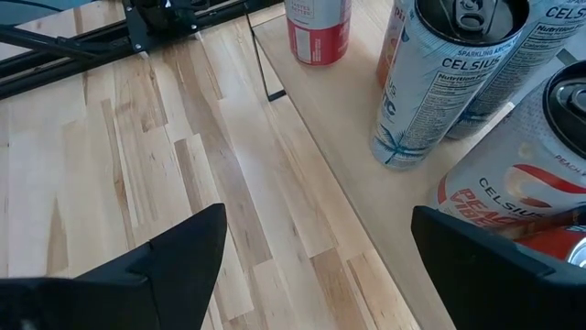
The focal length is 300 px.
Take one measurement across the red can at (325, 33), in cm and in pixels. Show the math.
Real span ≈ 6.0 cm
Edges: (288, 33), (348, 33)
Span in pixels = 348 - 288 = 60 px
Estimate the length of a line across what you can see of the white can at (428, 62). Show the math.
Real span ≈ 5.2 cm
Edges: (401, 41), (471, 96)
Span in pixels = √((471 - 401)² + (96 - 41)²) = 89 px
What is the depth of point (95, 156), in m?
0.48
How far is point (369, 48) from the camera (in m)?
0.34
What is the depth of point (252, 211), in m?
0.43
